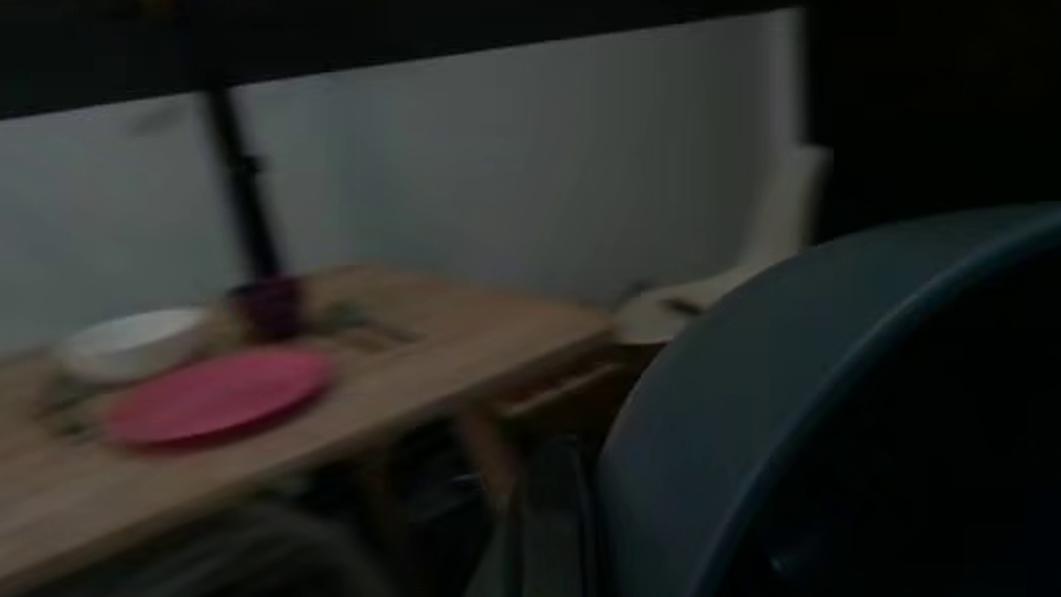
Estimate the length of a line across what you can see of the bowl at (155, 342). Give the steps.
Actual size ≈ 16.4 cm
Edges: (63, 365), (205, 330)
Size in the image = sqrt((205 - 63)^2 + (365 - 330)^2) = 146 px
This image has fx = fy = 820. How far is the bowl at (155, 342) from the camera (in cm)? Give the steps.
Distance = focal length * actual size / size in the image = 820 * 16.4 / 146 = 92.1 cm
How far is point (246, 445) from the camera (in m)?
0.68
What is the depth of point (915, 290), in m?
0.07
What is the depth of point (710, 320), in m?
0.10
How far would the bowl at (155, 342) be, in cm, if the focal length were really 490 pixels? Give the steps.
Distance = focal length * actual size / size in the image = 490 * 16.4 / 146 = 55.0 cm
